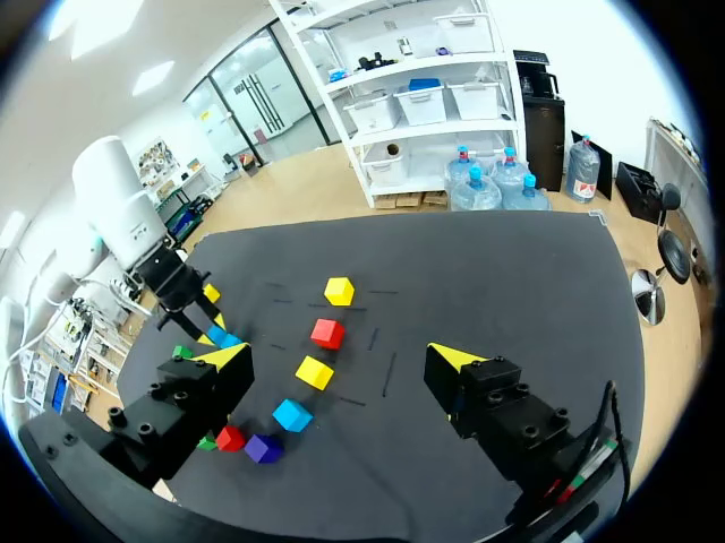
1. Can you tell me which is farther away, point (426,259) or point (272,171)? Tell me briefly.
I think point (272,171).
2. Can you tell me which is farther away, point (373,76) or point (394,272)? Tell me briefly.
I think point (373,76).
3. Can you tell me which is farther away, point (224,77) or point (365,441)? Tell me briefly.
I think point (224,77).
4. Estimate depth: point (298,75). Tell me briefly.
277.4 cm, roughly.
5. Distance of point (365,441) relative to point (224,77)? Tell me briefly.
About 503.6 cm, straight-line.
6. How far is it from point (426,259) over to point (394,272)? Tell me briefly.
Around 5.3 cm, point to point.
